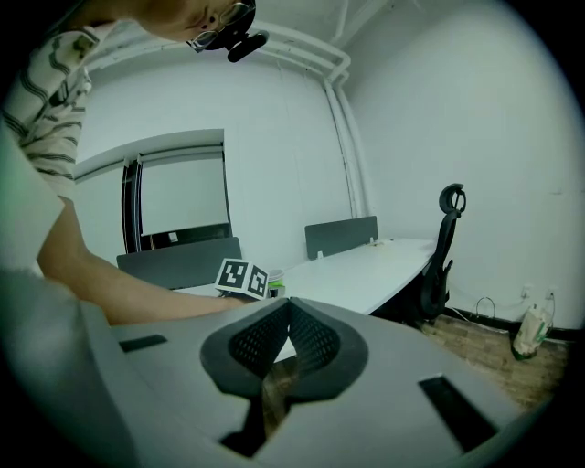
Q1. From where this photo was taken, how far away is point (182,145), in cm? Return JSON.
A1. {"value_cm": 79.4}

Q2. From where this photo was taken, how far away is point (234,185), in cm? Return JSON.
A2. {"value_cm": 83.2}

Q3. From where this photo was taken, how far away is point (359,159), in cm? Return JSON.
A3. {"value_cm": 125.7}

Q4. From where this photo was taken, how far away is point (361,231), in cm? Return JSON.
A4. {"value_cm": 113.0}

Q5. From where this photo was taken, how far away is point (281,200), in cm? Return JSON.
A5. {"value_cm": 96.8}

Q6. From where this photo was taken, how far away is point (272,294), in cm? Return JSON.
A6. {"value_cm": 33.6}

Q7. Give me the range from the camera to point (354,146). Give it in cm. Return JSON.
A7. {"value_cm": 127.1}

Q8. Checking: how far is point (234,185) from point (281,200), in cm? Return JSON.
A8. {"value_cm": 33.3}

